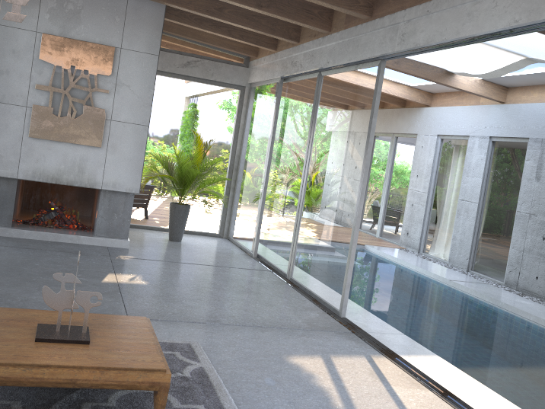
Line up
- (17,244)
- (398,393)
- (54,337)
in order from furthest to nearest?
1. (17,244)
2. (398,393)
3. (54,337)

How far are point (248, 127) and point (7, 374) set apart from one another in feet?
27.5

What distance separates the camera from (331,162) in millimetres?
7927

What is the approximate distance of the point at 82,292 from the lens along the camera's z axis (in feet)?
13.4

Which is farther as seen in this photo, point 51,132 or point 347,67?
point 51,132

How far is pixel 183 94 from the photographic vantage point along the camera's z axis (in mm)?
11517

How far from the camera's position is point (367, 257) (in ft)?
41.8

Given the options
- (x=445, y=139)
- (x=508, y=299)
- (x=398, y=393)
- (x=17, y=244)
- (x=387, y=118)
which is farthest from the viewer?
(x=387, y=118)

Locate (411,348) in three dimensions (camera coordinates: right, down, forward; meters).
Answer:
(1.30, 1.35, 6.31)

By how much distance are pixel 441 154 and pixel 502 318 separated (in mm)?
5499

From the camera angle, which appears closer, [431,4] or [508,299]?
[431,4]

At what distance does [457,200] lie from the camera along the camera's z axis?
1284 cm

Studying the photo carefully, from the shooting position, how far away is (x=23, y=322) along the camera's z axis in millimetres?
4208

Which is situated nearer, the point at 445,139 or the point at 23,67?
the point at 23,67

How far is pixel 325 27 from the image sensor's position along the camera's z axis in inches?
314

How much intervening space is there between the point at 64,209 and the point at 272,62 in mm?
3788

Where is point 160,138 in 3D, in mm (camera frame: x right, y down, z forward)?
(-1897, -1123, 11494)

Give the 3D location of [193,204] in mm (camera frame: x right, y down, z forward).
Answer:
(-1364, -2, 11788)

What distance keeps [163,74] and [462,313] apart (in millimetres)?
6197

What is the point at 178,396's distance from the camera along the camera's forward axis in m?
4.29

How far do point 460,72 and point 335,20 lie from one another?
381cm

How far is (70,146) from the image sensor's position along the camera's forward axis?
9.05m

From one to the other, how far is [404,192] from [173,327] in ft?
32.4
